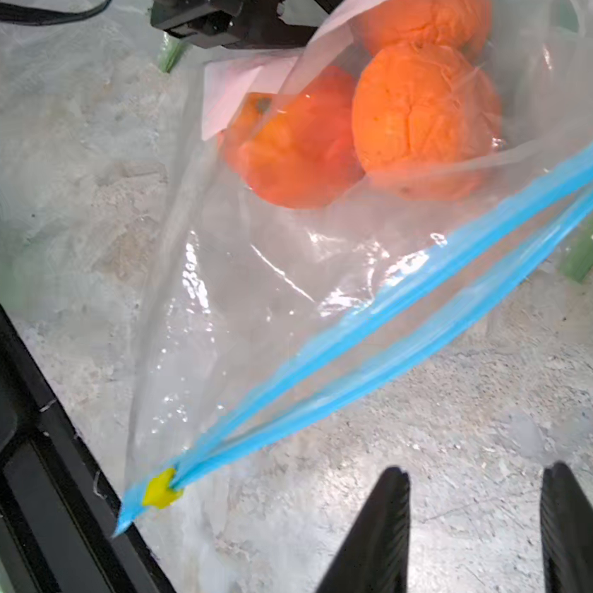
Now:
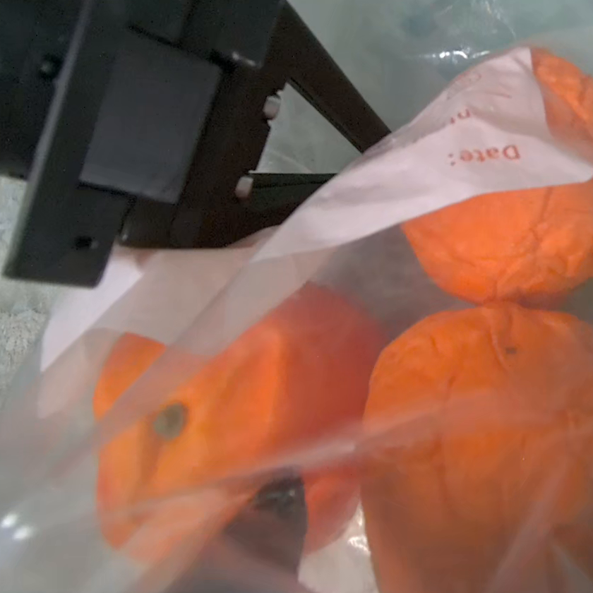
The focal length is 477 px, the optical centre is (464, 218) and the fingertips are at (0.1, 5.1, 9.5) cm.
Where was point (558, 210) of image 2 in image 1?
out of view
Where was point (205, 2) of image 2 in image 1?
out of view
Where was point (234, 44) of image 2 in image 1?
out of view
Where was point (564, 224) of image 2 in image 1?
[445, 4]
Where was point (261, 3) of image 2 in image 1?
out of view
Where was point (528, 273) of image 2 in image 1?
[433, 35]
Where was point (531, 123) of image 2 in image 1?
out of view
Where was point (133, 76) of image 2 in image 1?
out of view
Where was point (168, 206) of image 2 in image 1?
[252, 4]
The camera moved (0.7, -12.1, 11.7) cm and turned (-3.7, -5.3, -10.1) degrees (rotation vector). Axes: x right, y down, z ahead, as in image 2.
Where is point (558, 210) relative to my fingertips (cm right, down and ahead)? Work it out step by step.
Same point in image 1: out of view, so can't triangulate
Estimated depth ≈ 10.4 cm
Right of the camera = (x − centre x) × depth / focal length = (558 − 464) × 10.4 / 477 = 2.0 cm
Down from the camera = (y − centre y) × depth / focal length = (210 − 218) × 10.4 / 477 = -0.2 cm
From the fingertips = (right, down, depth) − fingertips = (2.0, -0.2, 10.4) − (0.1, 5.1, 9.5) = (1.9, -5.3, 0.9) cm
Between the fingers? no
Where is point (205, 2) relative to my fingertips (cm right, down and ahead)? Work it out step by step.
Same point in image 1: out of view, so can't triangulate
Estimated depth ≈ 8.5 cm
Right of the camera ≈ -4.7 cm
Down from the camera ≈ -3.6 cm
From the fingertips = (right, down, depth) − fingertips = (-4.7, -3.6, 8.5) − (0.1, 5.1, 9.5) = (-4.8, -8.7, -1.0) cm
Between the fingers? no
